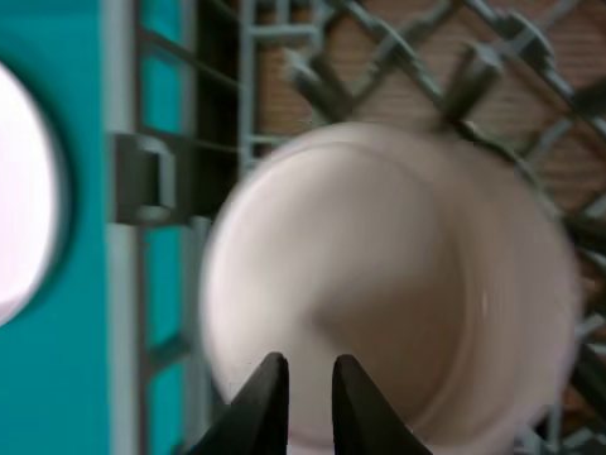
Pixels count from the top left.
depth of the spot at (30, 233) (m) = 0.259
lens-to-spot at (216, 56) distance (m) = 0.185
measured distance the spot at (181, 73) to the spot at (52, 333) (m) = 0.202
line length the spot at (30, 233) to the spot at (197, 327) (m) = 0.158
